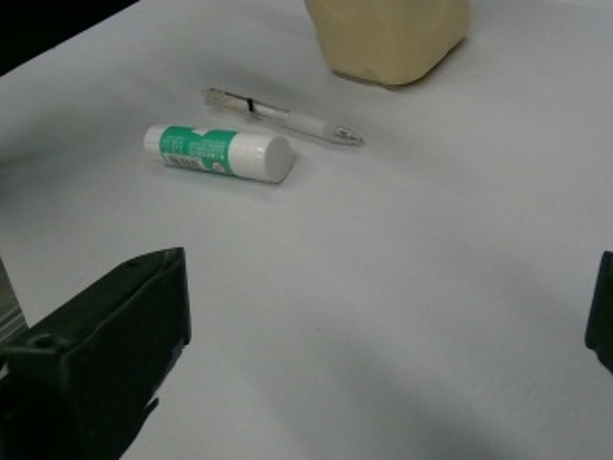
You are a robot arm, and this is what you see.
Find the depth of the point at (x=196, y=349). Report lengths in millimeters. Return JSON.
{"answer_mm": 192}
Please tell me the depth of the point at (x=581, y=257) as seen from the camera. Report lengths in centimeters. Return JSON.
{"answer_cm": 15.5}
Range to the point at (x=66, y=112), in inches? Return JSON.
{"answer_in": 15.4}
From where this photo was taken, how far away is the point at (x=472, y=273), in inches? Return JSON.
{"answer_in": 6.6}
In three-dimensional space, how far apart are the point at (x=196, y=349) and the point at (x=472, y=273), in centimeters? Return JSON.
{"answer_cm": 12.6}
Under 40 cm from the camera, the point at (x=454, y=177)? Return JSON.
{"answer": true}
